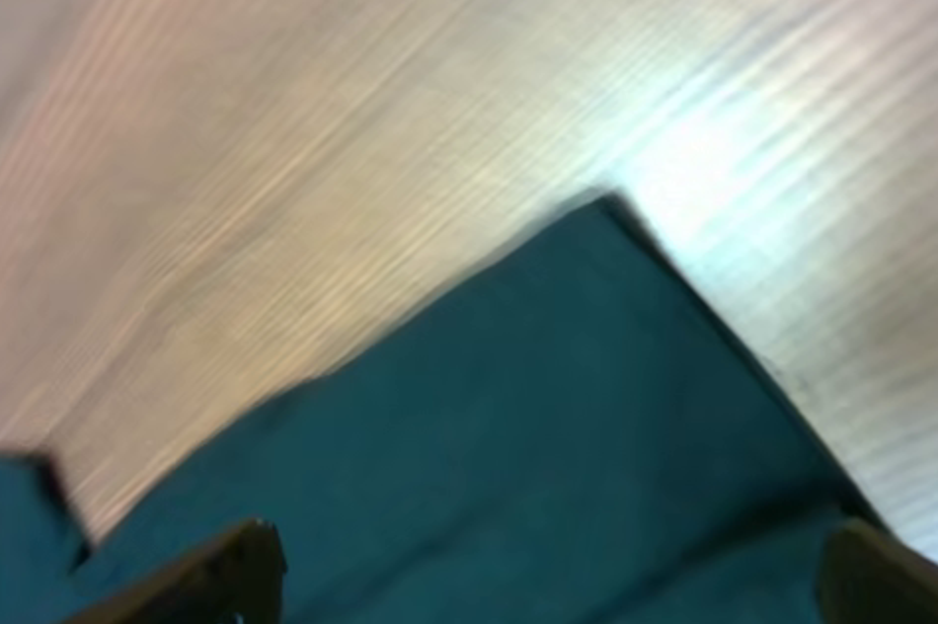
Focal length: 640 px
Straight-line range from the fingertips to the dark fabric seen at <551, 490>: 185 millimetres.
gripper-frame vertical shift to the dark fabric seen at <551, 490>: Down 111 millimetres.
